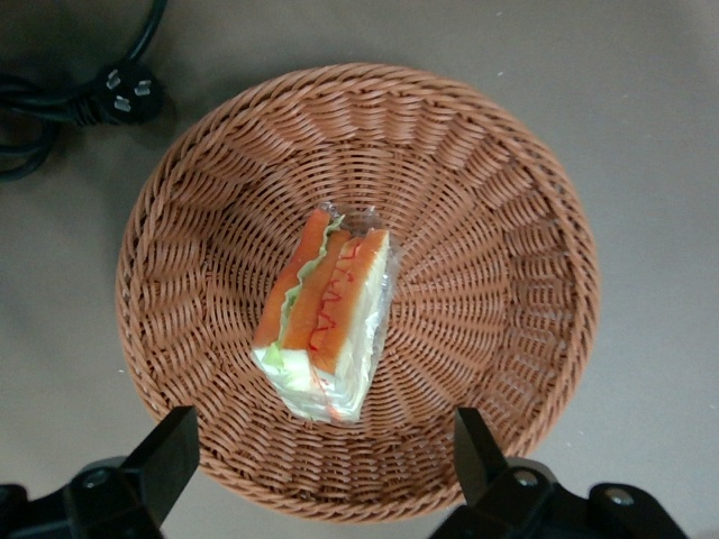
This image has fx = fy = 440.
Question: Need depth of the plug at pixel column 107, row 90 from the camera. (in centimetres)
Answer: Looks like 25.3 centimetres.

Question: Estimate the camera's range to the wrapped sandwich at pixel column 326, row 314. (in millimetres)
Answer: That's 207 millimetres.

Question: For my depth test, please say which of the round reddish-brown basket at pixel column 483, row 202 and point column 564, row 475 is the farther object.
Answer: That would be point column 564, row 475.

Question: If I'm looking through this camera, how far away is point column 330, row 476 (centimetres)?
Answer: Close to 30.9 centimetres.

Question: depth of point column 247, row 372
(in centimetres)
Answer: 31.4 centimetres, roughly.

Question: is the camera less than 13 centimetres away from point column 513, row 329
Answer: No.

